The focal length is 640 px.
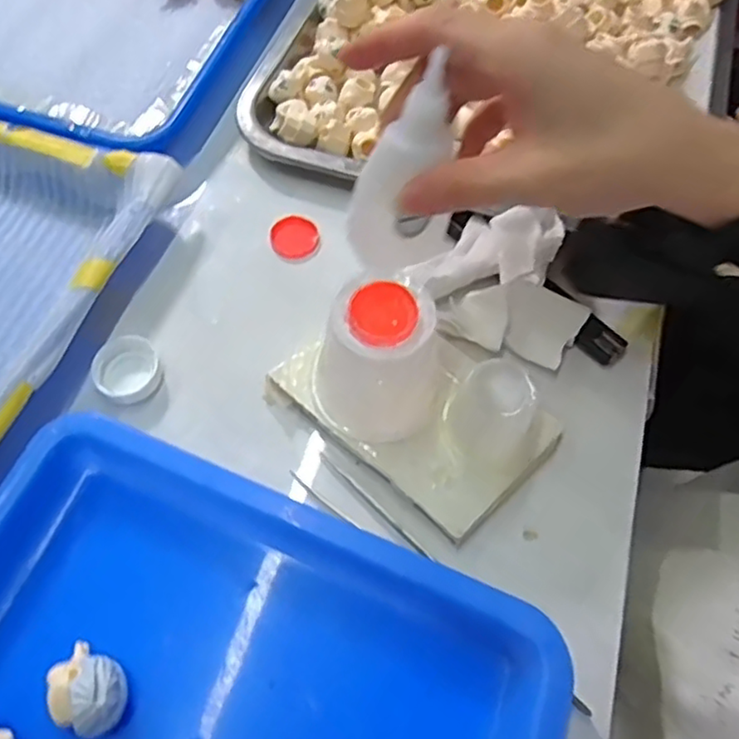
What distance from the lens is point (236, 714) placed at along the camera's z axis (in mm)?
243

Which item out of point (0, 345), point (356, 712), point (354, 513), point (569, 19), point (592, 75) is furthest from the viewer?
point (569, 19)

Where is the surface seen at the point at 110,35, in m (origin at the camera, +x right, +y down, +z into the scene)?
(-0.173, -0.223, 0.398)

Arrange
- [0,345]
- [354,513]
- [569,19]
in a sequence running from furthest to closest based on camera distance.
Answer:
[569,19]
[0,345]
[354,513]

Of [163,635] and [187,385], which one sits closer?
[163,635]

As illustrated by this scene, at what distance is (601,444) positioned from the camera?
0.30 m

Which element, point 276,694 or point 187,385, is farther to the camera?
point 187,385

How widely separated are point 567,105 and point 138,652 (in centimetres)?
25.1

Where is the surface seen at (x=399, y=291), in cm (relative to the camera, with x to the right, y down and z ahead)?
(1.1, -3.0, 24.4)

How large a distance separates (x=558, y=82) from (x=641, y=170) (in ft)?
0.13

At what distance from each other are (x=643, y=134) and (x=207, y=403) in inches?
8.16

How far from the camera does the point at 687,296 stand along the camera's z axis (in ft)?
0.97

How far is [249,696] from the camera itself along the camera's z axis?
245 mm

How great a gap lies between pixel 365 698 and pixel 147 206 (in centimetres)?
23.6

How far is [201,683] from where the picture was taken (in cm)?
24.6

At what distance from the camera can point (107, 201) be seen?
330mm

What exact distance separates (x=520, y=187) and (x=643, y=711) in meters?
0.22

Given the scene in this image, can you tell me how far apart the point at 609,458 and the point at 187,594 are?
18.8 centimetres

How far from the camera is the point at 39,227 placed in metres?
0.33

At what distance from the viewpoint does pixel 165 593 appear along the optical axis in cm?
25.8

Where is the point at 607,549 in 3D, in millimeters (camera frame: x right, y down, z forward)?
(97, 72, 282)

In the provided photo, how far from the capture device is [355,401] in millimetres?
289

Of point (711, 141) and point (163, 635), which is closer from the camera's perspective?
point (711, 141)
